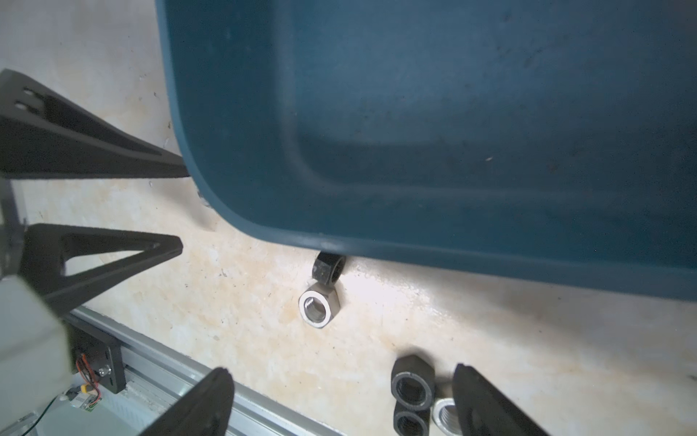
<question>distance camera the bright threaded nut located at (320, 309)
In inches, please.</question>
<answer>Roughly 6.5 in.</answer>
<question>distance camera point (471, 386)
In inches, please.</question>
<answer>Roughly 3.2 in.</answer>
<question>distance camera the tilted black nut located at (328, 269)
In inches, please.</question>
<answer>Roughly 5.5 in.</answer>
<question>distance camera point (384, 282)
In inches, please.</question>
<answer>Roughly 5.8 in.</answer>
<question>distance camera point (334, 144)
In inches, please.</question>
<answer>Roughly 5.5 in.</answer>
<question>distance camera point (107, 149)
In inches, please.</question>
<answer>Roughly 4.5 in.</answer>
